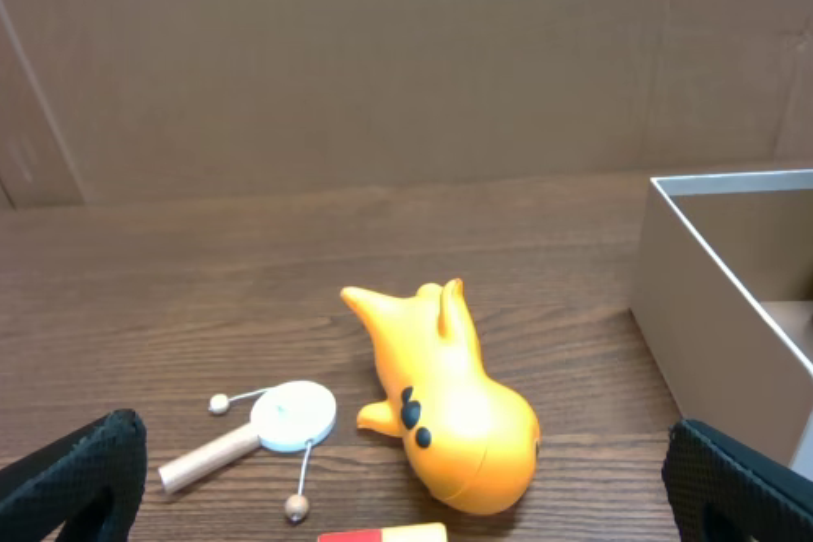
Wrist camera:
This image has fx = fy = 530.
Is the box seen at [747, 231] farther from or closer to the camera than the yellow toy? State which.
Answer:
Farther.
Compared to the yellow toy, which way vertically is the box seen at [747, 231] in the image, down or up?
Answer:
Up.
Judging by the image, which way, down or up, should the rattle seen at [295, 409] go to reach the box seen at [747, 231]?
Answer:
Up.
